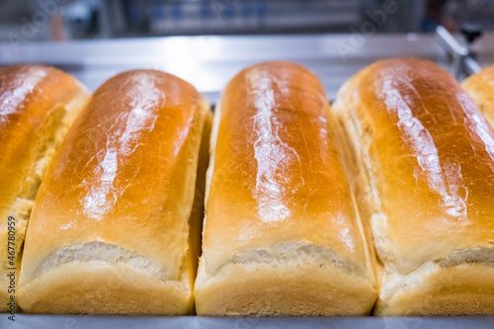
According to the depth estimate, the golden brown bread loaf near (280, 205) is four hundred ninety-one millimetres from the camera.
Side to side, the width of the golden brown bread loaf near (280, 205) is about one hundred fifteen millimetres.
